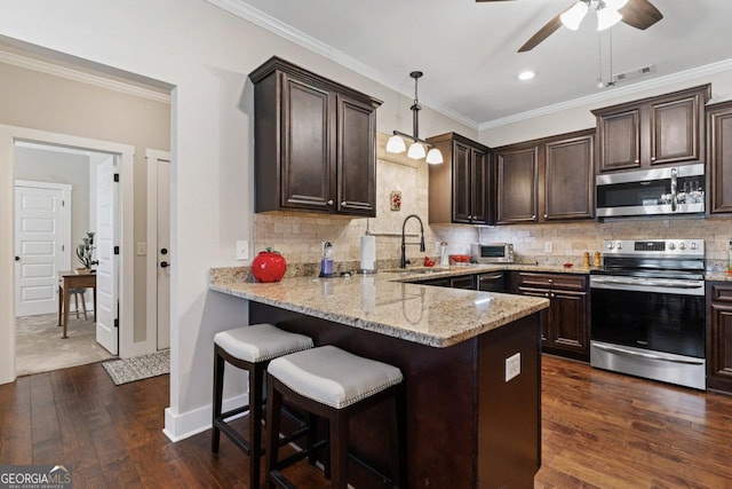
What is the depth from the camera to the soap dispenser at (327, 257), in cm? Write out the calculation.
Edges: (329, 241), (326, 277)
Real size across the line of sight: about 28.0 cm
Apparent size = sqrt((329 - 326)^2 + (277 - 241)^2) = 36 px
Focal length: about 360 px
Distance = focal length * real size / apparent size = 360 * 28.0 / 36 = 280.0 cm
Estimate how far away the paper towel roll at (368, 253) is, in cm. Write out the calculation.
Edges: (369, 234), (368, 272)
Real size across the line of sight: about 33.0 cm
Apparent size = sqrt((369 - 368)^2 + (272 - 234)^2) = 38 px
Distance = focal length * real size / apparent size = 360 * 33.0 / 38 = 312.6 cm
